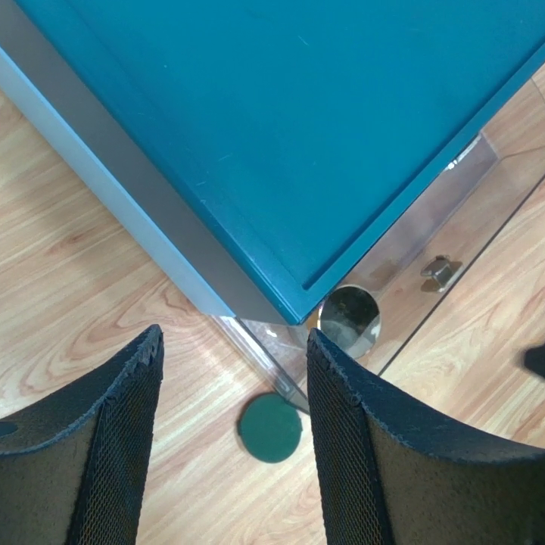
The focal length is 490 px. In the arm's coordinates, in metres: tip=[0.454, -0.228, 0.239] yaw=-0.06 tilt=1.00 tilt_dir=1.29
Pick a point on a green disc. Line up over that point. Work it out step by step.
Green disc: pixel (271, 426)
Going straight down, the gripper lands at: (136, 328)
Error right in the image ≈ 0.108 m
Error up in the image ≈ -0.076 m
Image right, in the arm's axes = (cos(yaw), sin(yaw)) = (cos(-0.06), sin(-0.06)) = (0.998, -0.060)
Image up, in the arm's axes = (-sin(yaw), cos(yaw)) = (0.060, 0.998)
Move = error right × image right + error up × image up = 0.108 × (0.998, -0.060) + (-0.076) × (0.060, 0.998) = (0.103, -0.082) m
Goal = tip + move = (0.454, -0.228) + (0.103, -0.082) = (0.557, -0.310) m
Length of the move = √(0.103² + (-0.082)²) = 0.132 m
Lined up before the move (within 0.02 m)? 0.132 ≥ 0.02, so no
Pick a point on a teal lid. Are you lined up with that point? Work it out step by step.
Teal lid: pixel (301, 107)
Going straight down, the gripper lands at: (136, 328)
Error right in the image ≈ 0.052 m
Error up in the image ≈ 0.106 m
Image right, in the arm's axes = (cos(yaw), sin(yaw)) = (cos(-0.06), sin(-0.06)) = (0.998, -0.060)
Image up, in the arm's axes = (-sin(yaw), cos(yaw)) = (0.060, 0.998)
Move = error right × image right + error up × image up = 0.052 × (0.998, -0.060) + 0.106 × (0.060, 0.998) = (0.058, 0.103) m
Goal = tip + move = (0.454, -0.228) + (0.058, 0.103) = (0.512, -0.125) m
Length of the move = √(0.058² + 0.103²) = 0.118 m
Lined up (within 0.02 m)? 0.118 ≥ 0.02, so no
